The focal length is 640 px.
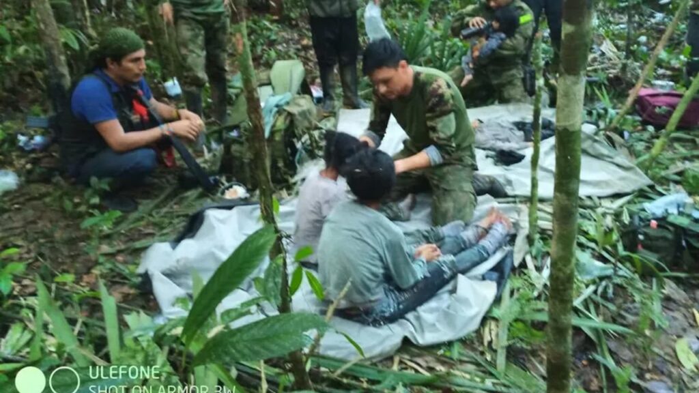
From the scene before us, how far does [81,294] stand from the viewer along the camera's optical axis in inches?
124

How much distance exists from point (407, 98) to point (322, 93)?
210 cm

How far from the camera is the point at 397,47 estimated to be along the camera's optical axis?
359cm

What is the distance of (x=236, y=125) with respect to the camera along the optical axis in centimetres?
469

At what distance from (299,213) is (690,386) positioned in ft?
6.79

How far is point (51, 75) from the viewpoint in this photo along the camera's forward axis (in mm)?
4406

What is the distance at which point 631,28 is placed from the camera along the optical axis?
6.36m

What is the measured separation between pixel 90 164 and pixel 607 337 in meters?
3.27

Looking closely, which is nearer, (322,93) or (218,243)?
(218,243)

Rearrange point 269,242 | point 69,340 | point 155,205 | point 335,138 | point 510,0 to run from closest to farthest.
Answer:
point 269,242 < point 69,340 < point 335,138 < point 155,205 < point 510,0

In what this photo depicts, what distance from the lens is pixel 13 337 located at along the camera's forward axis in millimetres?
2797

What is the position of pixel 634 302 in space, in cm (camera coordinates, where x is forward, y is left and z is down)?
(338, -150, 56)

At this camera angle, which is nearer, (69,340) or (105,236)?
(69,340)

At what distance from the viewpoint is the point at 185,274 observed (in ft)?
11.5

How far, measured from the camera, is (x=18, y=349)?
272 centimetres

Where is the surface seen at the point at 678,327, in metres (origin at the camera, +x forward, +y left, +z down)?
(3.27, -1.68, 0.67)

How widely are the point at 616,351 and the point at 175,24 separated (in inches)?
148

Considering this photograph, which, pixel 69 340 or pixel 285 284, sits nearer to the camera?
pixel 285 284

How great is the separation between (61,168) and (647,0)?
6.95m

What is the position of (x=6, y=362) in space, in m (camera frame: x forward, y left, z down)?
(2.58, 1.38, 0.67)

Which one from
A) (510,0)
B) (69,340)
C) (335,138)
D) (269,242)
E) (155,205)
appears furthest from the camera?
(510,0)

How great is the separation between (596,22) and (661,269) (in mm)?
5009

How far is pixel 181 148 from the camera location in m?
4.20
